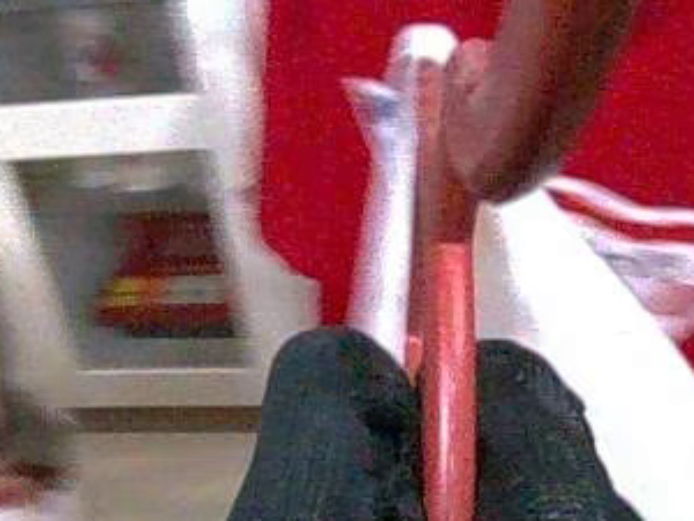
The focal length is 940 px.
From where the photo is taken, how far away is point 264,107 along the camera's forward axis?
56.8 cm

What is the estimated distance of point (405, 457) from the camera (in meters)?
0.07

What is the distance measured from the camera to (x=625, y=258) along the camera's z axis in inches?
16.78

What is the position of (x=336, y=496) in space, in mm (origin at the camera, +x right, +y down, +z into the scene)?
(-1, 16, 64)

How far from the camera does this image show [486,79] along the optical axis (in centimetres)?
6.1

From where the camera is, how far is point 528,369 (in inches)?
3.16

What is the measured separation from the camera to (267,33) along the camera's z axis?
0.54 m

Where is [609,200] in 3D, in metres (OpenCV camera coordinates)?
(0.117, -0.027, 0.419)

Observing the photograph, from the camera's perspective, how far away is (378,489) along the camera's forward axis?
6.5cm

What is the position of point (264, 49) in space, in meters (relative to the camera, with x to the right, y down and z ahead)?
(-0.048, -0.122, 0.547)

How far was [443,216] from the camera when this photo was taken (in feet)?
0.26

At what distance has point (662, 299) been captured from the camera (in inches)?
16.64
